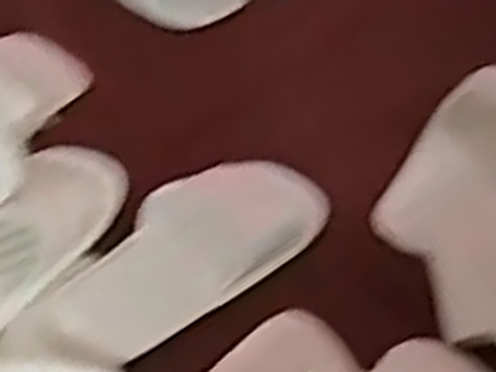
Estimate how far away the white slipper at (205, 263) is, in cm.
81.7
